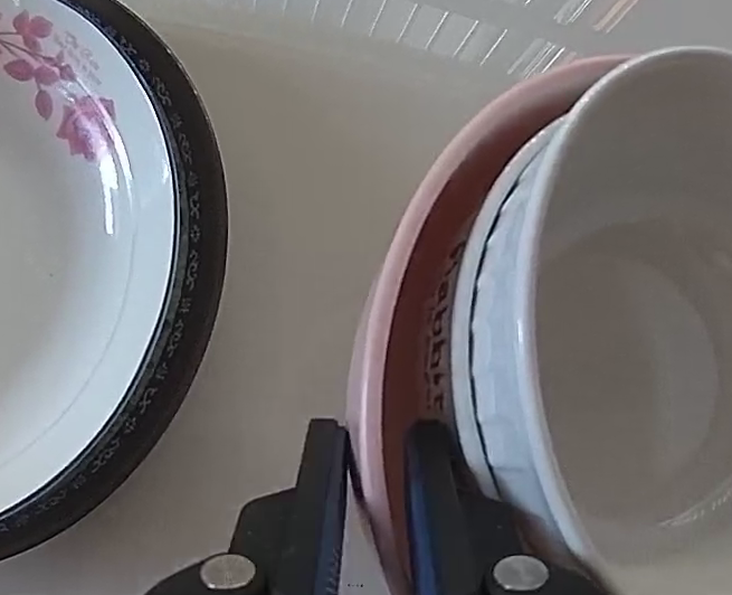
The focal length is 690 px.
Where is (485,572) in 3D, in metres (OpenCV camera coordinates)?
(0.015, 0.035, 0.080)

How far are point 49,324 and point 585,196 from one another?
0.151m

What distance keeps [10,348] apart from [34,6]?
107mm

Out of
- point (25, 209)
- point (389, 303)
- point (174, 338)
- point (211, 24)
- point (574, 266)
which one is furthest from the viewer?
point (211, 24)

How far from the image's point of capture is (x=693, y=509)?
0.143 metres

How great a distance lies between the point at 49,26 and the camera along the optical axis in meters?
0.187

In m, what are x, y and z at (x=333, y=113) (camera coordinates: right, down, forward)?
(-0.012, -0.067, 0.244)

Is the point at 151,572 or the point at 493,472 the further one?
the point at 151,572

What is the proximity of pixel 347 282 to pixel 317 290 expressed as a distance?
0.010m

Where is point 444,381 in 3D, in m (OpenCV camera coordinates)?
(0.013, 0.014, 0.113)

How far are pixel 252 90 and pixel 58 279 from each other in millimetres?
98

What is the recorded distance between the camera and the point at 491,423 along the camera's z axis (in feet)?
0.325

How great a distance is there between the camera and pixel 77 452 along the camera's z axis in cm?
15.7

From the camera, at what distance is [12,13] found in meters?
0.186

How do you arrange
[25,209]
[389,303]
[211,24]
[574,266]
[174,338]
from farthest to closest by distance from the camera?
[211,24] → [25,209] → [174,338] → [574,266] → [389,303]

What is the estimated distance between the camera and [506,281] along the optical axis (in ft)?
0.319

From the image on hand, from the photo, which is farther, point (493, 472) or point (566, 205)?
point (566, 205)

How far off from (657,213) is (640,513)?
6.9 cm

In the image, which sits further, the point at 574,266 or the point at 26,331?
the point at 26,331

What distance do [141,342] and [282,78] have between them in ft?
0.394

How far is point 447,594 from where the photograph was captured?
0.078 m

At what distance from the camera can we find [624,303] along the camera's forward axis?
0.486 ft

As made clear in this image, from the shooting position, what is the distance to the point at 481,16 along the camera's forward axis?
27.4cm
